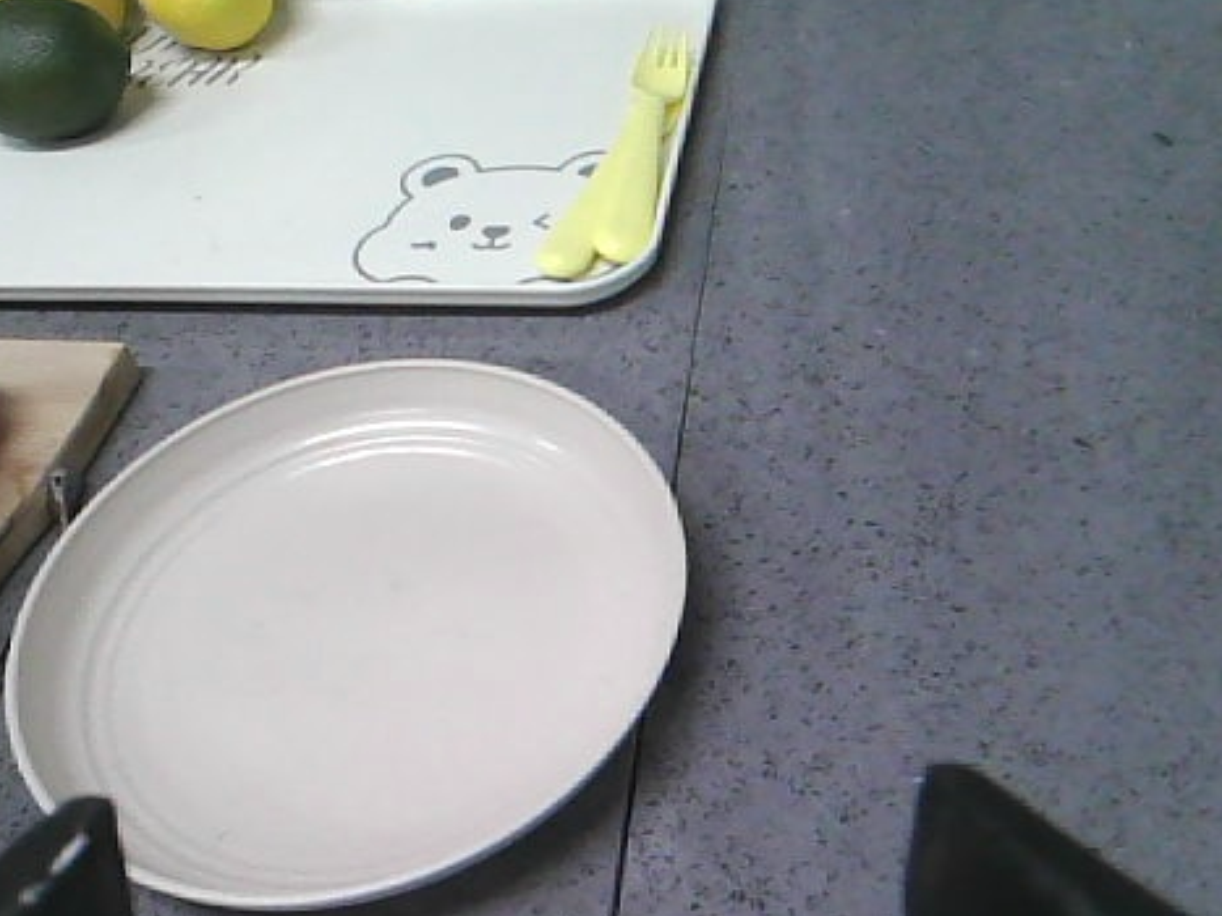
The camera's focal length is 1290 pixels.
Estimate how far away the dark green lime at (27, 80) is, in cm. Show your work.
Real size ≈ 6.8 cm
Edges: (2, 132), (67, 1)
Size in the image = sqrt((67 - 2)^2 + (132 - 1)^2) = 146 px
Depth = focal length * real size / size in the image = 1290 * 6.8 / 146 = 60.1 cm
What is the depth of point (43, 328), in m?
0.534
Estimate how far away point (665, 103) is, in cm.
55.1
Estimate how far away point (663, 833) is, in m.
0.331
